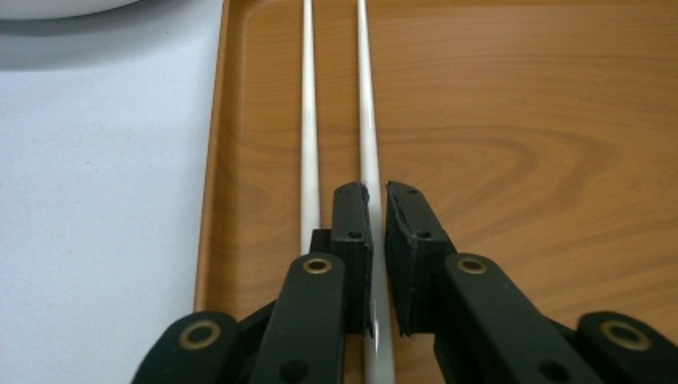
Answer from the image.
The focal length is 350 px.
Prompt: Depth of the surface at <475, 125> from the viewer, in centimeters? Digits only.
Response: 14.4

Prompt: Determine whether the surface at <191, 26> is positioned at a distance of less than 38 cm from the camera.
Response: yes

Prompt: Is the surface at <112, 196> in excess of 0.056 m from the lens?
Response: yes

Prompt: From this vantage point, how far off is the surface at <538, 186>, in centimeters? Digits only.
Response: 13.0

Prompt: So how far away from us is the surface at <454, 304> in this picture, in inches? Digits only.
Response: 2.6

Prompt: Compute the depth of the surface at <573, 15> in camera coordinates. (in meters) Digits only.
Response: 0.194

